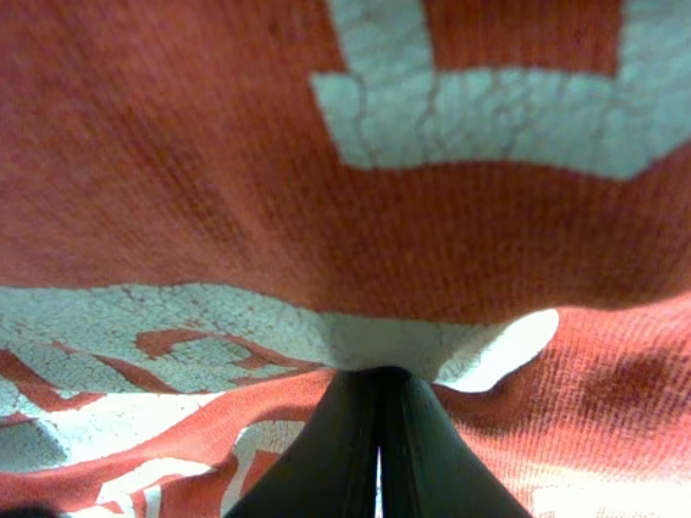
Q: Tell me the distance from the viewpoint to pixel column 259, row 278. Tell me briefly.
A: About 81 mm from the camera.
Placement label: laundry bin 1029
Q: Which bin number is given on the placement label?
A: 1029
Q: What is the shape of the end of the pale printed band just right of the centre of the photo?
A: Rounded
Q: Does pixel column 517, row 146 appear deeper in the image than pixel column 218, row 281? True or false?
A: False
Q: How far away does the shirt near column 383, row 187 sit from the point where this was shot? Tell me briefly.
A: I'd estimate 65 mm.
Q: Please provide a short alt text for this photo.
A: A close-up of reddish fabric with a cracked, pale print, with dark gripper fingers at the bottom.
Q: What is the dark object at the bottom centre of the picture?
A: The gripper's fingers
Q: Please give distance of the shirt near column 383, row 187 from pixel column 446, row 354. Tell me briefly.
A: Approximately 37 mm.
